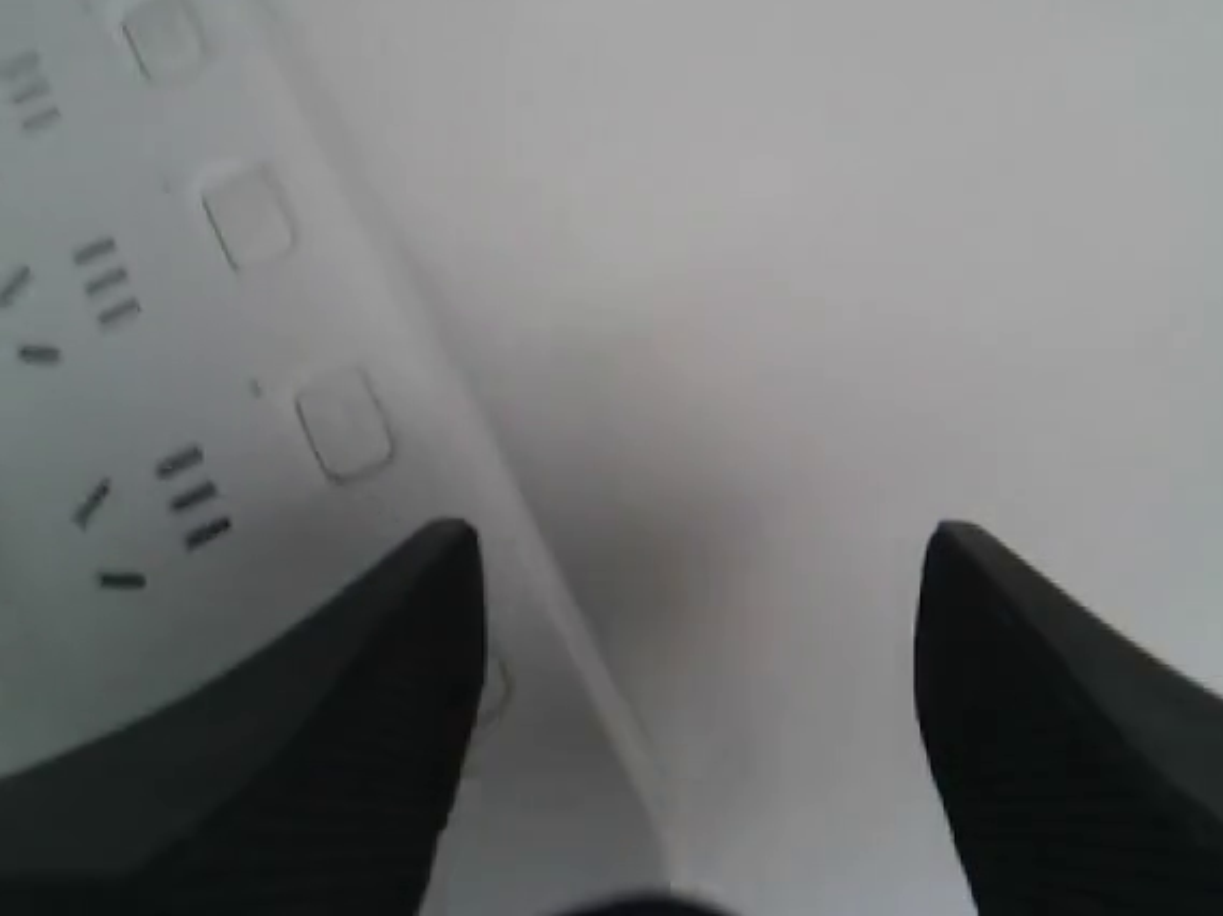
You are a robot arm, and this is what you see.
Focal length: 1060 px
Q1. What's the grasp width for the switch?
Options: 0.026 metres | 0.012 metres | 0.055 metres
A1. 0.012 metres

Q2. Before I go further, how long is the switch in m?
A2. 0.017 metres.

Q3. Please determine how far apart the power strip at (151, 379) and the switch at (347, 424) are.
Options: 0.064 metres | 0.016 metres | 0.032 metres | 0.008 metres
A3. 0.032 metres

